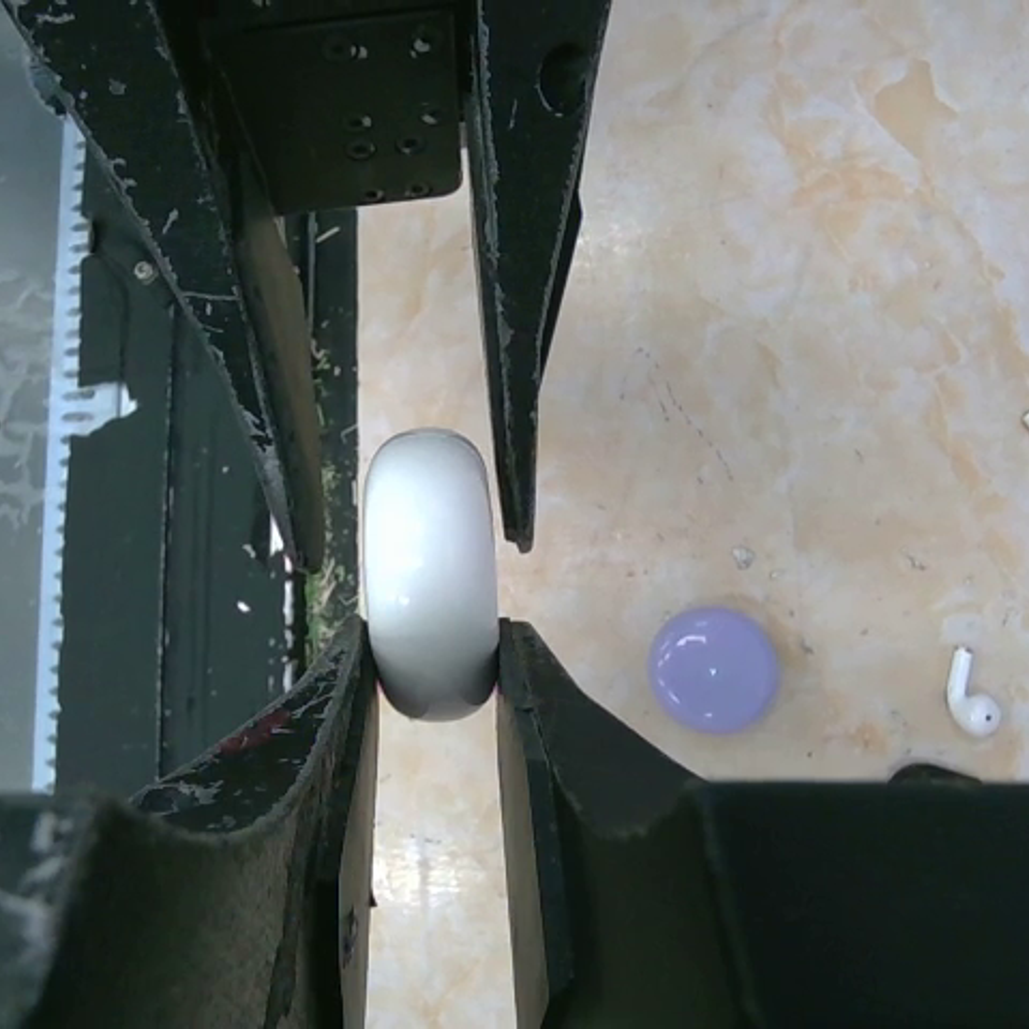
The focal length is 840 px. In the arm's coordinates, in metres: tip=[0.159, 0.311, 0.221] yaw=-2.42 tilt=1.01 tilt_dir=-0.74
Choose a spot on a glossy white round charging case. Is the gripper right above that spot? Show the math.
Glossy white round charging case: pixel (425, 498)
Where the gripper would land: (450, 635)
Error right in the image ≈ 0.000 m
Error up in the image ≈ 0.020 m
Image right, in the arm's axes = (cos(yaw), sin(yaw)) = (cos(-2.42), sin(-2.42)) = (-0.751, -0.661)
Image up, in the arm's axes = (-sin(yaw), cos(yaw)) = (0.661, -0.751)
Move = error right × image right + error up × image up = 0.000 × (-0.751, -0.661) + 0.020 × (0.661, -0.751) = (0.013, -0.015) m
New position = tip + move = (0.159, 0.311) + (0.013, -0.015) = (0.172, 0.296) m
Length of the move = √(0.013² + (-0.015)²) = 0.01985 m
Lined up (within 0.02 m)? 0.01985 < 0.02, so yes
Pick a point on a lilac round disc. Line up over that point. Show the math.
Lilac round disc: pixel (712, 663)
Where the gripper would land: (450, 635)
Error right in the image ≈ 0.068 m
Error up in the image ≈ -0.012 m
Image right, in the arm's axes = (cos(yaw), sin(yaw)) = (cos(-2.42), sin(-2.42)) = (-0.751, -0.661)
Image up, in the arm's axes = (-sin(yaw), cos(yaw)) = (0.661, -0.751)
Move = error right × image right + error up × image up = 0.068 × (-0.751, -0.661) + (-0.012) × (0.661, -0.751) = (-0.059, -0.036) m
New position = tip + move = (0.159, 0.311) + (-0.059, -0.036) = (0.100, 0.275) m
Length of the move = √((-0.059)² + (-0.036)²) = 0.069 m
Lined up before the move (within 0.02 m)? 0.069 ≥ 0.02, so no
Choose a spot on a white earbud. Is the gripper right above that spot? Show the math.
White earbud: pixel (974, 712)
Where the gripper would land: (450, 635)
Error right in the image ≈ 0.163 m
Error up in the image ≈ -0.029 m
Image right, in the arm's axes = (cos(yaw), sin(yaw)) = (cos(-2.42), sin(-2.42)) = (-0.751, -0.661)
Image up, in the arm's axes = (-sin(yaw), cos(yaw)) = (0.661, -0.751)
Move = error right × image right + error up × image up = 0.163 × (-0.751, -0.661) + (-0.029) × (0.661, -0.751) = (-0.142, -0.086) m
New position = tip + move = (0.159, 0.311) + (-0.142, -0.086) = (0.017, 0.225) m
Length of the move = √((-0.142)² + (-0.086)²) = 0.166 m
Lined up (within 0.02 m)? 0.166 ≥ 0.02, so no
